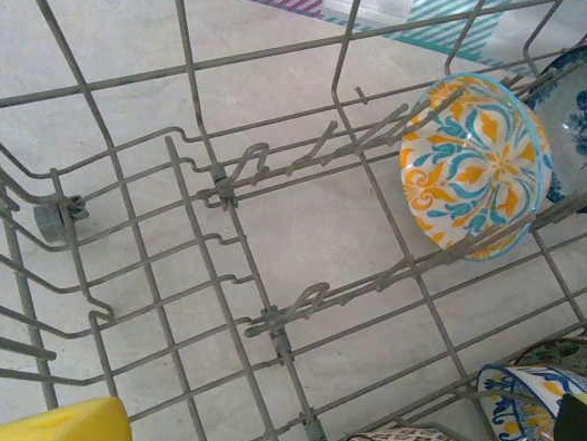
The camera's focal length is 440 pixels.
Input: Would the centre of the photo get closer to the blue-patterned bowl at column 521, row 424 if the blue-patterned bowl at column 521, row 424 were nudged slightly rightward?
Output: no
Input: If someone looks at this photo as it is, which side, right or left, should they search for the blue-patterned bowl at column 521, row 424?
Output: right
